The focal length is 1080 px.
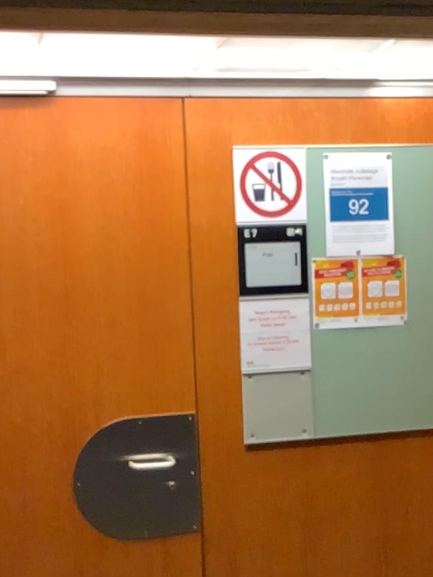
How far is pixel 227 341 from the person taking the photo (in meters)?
3.12

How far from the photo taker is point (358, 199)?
3179mm

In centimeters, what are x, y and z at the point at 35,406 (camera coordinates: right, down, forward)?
(-50, 33, 300)

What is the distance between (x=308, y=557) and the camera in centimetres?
319

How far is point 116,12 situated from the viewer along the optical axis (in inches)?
85.0

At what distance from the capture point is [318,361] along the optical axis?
317cm

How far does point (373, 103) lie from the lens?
10.4 ft

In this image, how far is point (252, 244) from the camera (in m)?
3.12

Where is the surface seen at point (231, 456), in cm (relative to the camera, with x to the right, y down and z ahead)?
(5, 49, 313)

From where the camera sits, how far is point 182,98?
3044mm

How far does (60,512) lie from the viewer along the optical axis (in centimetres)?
303

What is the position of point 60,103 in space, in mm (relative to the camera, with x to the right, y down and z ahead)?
(-418, -496, 2982)
